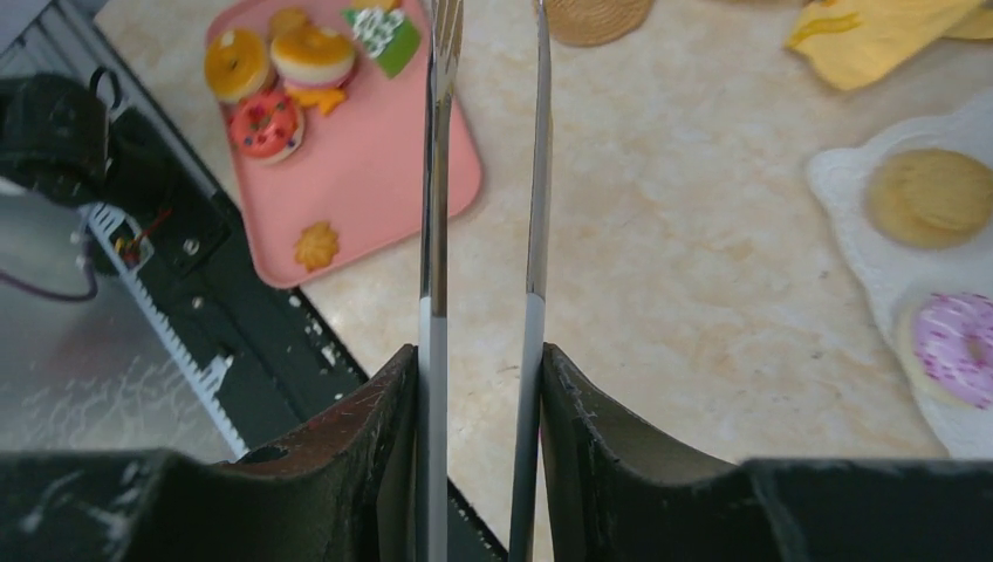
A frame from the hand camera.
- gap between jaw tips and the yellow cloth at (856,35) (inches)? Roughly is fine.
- It measures 15in.
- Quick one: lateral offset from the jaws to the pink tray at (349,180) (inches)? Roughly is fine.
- Maybe 5in left.
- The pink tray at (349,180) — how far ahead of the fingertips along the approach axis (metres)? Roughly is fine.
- Looks like 0.28m.
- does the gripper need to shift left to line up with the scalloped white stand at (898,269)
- No.
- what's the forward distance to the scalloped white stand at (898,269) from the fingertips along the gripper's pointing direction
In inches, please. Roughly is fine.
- I'd say 6in.
